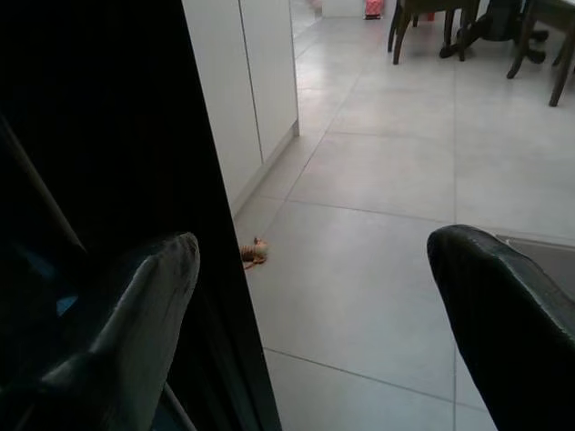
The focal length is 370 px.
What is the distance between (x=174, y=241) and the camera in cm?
9.3

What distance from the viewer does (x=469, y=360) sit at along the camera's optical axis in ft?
0.271

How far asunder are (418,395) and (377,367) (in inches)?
3.87

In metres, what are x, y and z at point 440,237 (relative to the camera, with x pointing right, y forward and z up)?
(0.040, 0.095, -0.006)

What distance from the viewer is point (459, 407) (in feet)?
2.534

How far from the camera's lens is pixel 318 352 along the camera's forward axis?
859 millimetres

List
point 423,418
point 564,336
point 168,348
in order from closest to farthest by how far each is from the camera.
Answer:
point 564,336, point 168,348, point 423,418

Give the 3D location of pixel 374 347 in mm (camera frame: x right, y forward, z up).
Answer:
(202, 858, -308)

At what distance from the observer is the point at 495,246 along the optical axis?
7.9cm

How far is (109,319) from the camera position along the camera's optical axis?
0.203 feet

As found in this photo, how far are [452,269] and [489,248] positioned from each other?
12 millimetres

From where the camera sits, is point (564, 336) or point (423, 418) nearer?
point (564, 336)

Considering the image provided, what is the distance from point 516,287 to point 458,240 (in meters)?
0.020

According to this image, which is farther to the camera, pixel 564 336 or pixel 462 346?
pixel 462 346

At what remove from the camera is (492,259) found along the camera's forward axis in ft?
0.249

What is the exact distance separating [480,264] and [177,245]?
7.0 centimetres

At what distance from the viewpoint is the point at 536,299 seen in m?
0.065

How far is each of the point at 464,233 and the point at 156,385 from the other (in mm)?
77

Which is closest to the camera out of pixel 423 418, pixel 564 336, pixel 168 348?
pixel 564 336

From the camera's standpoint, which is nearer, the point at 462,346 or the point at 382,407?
the point at 462,346

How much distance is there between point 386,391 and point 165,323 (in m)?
0.846

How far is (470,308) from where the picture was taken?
0.259ft

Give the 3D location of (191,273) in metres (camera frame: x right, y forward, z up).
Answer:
(-0.025, 0.095, -0.015)
